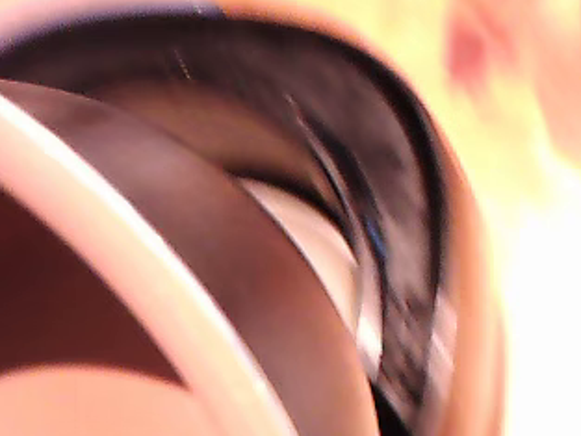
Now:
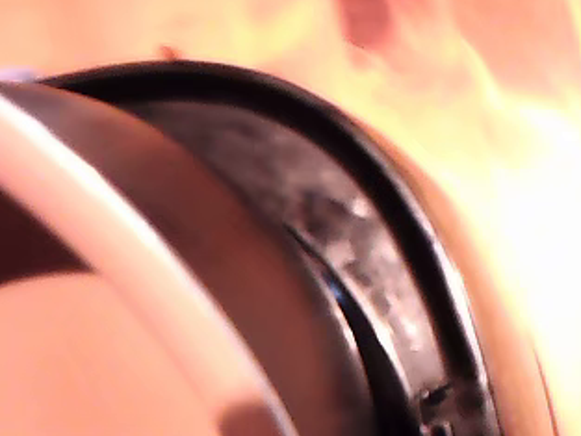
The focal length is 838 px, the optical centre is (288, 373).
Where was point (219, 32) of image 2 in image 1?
[350, 26]
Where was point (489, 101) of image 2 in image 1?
[535, 151]
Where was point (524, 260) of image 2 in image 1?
[516, 281]
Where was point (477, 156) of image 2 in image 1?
[511, 190]
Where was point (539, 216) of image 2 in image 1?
[540, 251]
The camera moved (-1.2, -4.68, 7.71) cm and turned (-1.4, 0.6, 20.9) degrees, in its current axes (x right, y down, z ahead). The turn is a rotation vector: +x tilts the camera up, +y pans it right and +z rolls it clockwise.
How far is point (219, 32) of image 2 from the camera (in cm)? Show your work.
In image 1: (350, 26)
Lens distortion: small
Without the rotation = (350, 26) rotated by (1.4, -0.6, -20.9) degrees = (209, 4)
Shift in y = 4 - 32 = -28 px
Pixels from centre = 4 - 373 = -369 px
Depth = (focal length × move down - pixels from centre × move ahead) / shift = (838 × (-4.68) - (-369) × 7.71) / (-28) = (-3921.84 - (-2844.99)) / (-28) = -1076.85 / (-28) = 38.5 cm
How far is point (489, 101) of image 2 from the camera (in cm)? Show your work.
In image 1: (535, 151)
Lens distortion: small
Without the rotation = (535, 151) rotated by (1.4, -0.6, -20.9) degrees = (428, 57)
Shift in x = 428 - 489 = -61 px
Pixels from centre = 428 - 288 = 140 px
Depth = (focal length × move right - pixels from centre × move ahead) / shift = (838 × (-1.2) - 140 × 7.71) / (-61) = (-1005.6 - 1079.4) / (-61) = -2085 / (-61) = 34.2 cm
